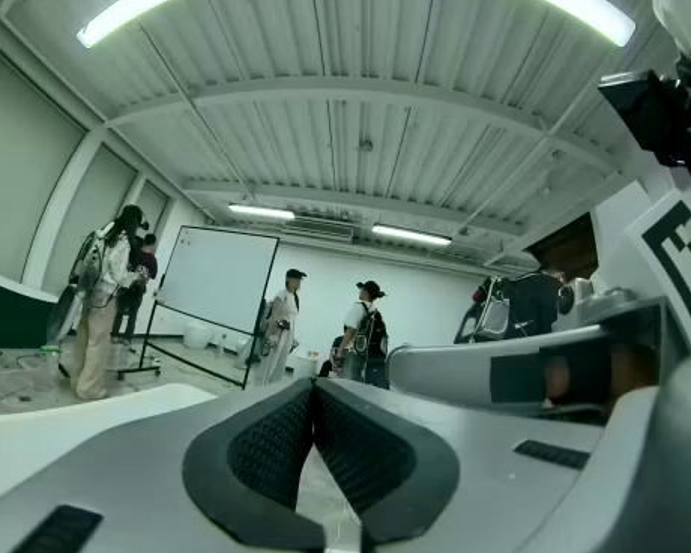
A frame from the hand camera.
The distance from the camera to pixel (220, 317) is 230 centimetres.
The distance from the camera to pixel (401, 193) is 376 centimetres.
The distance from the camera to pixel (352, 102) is 218 centimetres.
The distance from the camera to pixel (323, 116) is 239 centimetres.
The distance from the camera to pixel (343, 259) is 527 centimetres.
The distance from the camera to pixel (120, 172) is 247 centimetres.
